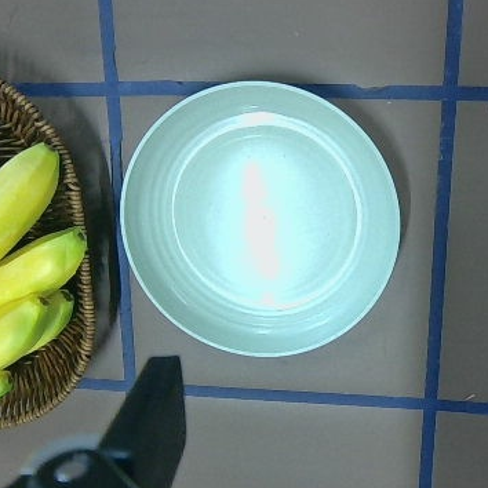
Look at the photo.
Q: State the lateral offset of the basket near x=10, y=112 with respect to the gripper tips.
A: left 241 millimeters
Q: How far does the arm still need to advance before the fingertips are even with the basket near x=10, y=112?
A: 301 millimeters
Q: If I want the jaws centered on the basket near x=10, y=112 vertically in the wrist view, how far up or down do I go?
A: up 46 millimeters
